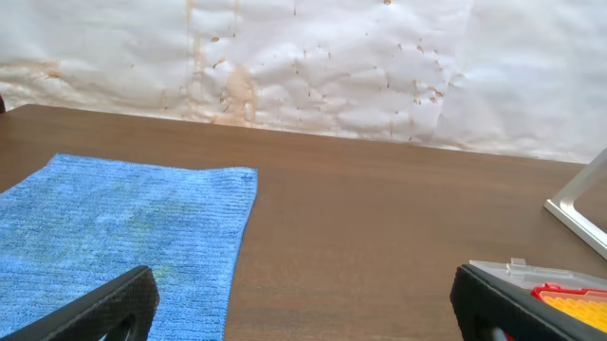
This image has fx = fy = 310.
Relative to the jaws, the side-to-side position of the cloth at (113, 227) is 21 cm to the left.
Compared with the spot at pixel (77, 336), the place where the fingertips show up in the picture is higher.
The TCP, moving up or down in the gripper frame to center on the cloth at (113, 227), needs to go 13 cm down.
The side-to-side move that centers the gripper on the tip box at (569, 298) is 21 cm to the right.
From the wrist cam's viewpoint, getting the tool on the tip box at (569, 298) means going down.
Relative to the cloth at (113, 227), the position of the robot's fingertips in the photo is lower.
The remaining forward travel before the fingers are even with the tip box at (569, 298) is 12 cm.
